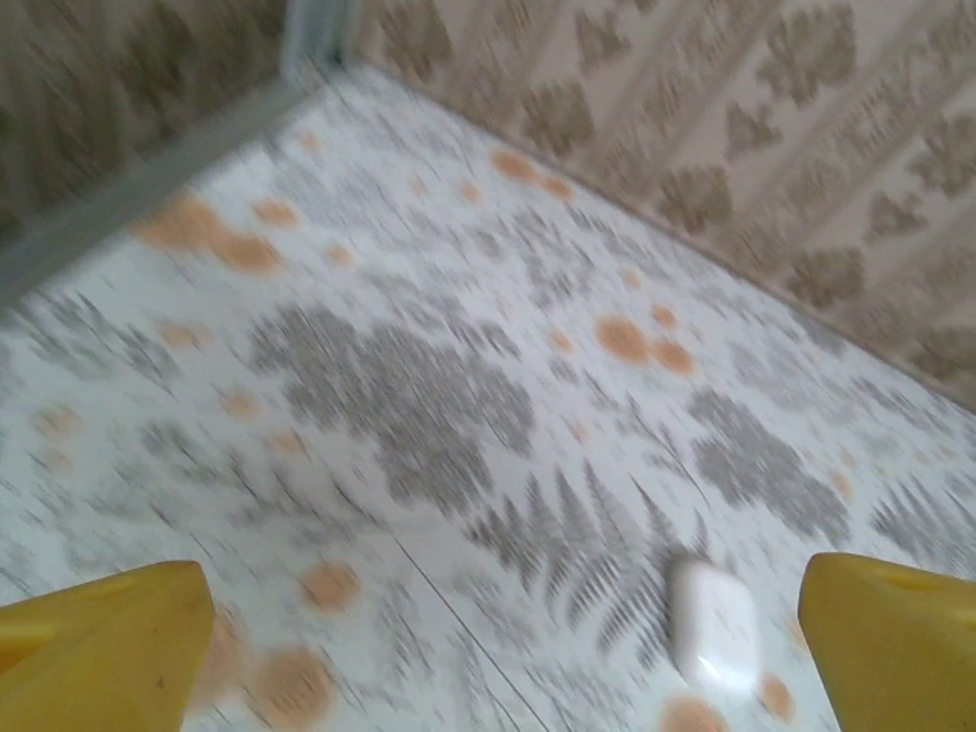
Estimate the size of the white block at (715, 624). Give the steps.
Physical size: about 5.7 cm
Edges: (715, 565), (715, 693)
Size in pixels = 693 - 565 = 128 px
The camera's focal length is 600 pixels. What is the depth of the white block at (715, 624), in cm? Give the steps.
Distance = focal length * physical size / size in pixels = 600 * 5.7 / 128 = 26.7 cm
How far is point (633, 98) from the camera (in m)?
0.493
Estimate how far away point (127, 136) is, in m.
0.381
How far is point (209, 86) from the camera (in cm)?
43.4
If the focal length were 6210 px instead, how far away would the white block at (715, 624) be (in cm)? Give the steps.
Distance = focal length * physical size / size in pixels = 6210 * 5.7 / 128 = 276.5 cm
